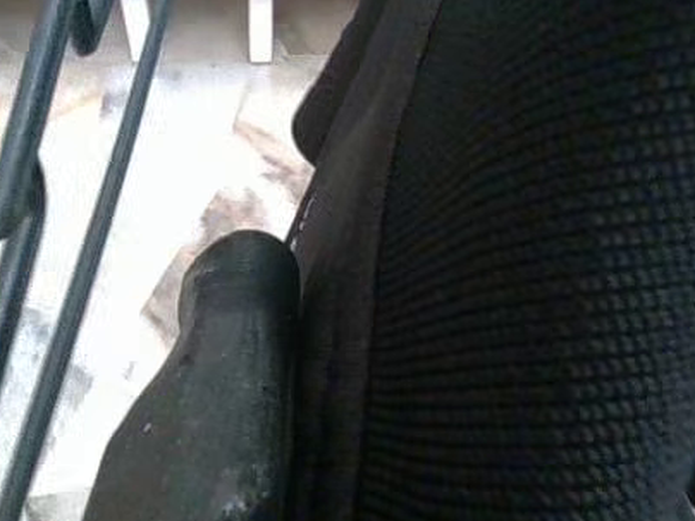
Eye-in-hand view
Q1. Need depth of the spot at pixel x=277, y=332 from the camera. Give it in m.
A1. 0.073 m

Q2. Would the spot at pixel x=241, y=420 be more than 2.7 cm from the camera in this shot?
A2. yes

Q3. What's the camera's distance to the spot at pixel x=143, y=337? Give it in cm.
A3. 82.7 cm

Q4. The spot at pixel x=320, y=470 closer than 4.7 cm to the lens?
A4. no

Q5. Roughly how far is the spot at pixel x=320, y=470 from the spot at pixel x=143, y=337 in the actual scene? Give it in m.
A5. 0.803 m

